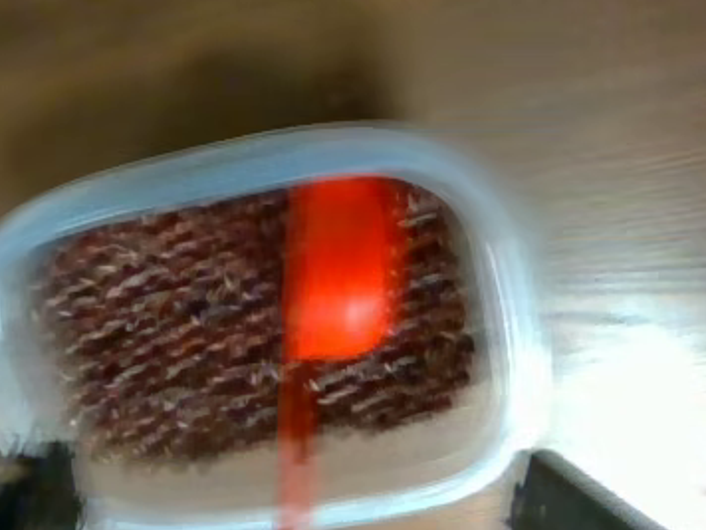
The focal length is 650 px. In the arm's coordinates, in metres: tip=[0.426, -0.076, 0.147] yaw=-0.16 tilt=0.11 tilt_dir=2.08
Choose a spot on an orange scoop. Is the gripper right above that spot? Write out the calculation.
Orange scoop: pixel (342, 272)
Going straight down, the gripper lands at: (329, 248)
Error right in the image ≈ 0.004 m
Error up in the image ≈ -0.006 m
Image right, in the arm's axes = (cos(yaw), sin(yaw)) = (cos(-0.16), sin(-0.16)) = (0.987, -0.159)
Image up, in the arm's axes = (-sin(yaw), cos(yaw)) = (0.159, 0.987)
Move = error right · image right + error up · image up = 0.004 · (0.987, -0.159) + (-0.006) · (0.159, 0.987) = (0.003, -0.007) m
Goal = tip + move = (0.426, -0.076) + (0.003, -0.007) = (0.429, -0.083) m
Distance to move = √(0.003² + (-0.007)²) = 0.008 m
Lined up (within 0.02 m)? 0.008 < 0.02, so yes
